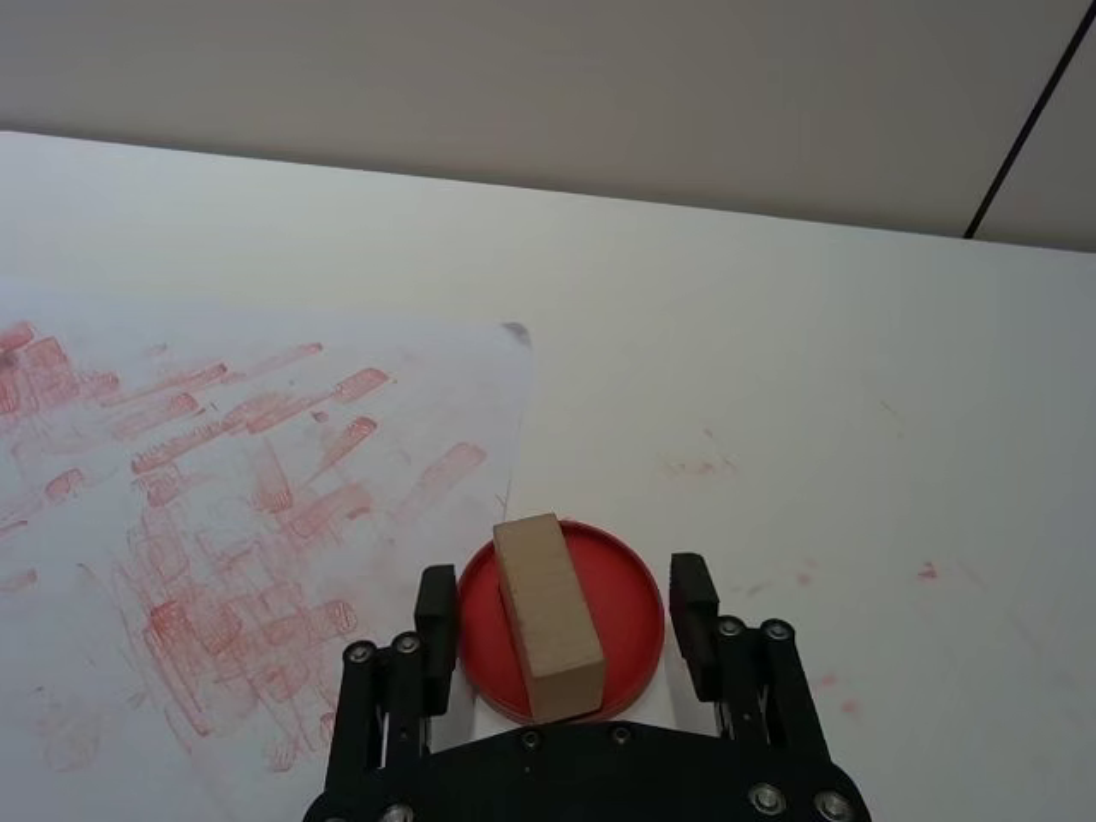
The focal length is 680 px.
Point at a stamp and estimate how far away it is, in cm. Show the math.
Pixel: (548, 613)
Endpoints: (511, 626), (587, 607)
Size in the image = √((587 - 511)² + (626 - 607)²) = 78 px
Physical size ≈ 2.0 cm
Depth = focal length × physical size / size in the image = 680 × 2.0 / 78 = 17.4 cm
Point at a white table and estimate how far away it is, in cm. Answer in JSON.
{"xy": [822, 309], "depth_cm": 32.4}
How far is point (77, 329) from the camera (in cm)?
28.1
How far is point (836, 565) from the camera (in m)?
0.23
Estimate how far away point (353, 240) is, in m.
0.34
